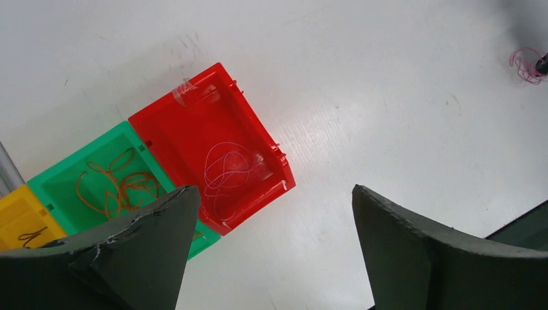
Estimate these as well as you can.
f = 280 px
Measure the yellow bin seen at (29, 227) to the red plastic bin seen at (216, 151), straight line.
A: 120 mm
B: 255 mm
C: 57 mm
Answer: B
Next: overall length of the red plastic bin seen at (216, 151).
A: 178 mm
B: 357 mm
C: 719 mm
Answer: A
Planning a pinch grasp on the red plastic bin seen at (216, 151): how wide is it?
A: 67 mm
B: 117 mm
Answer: B
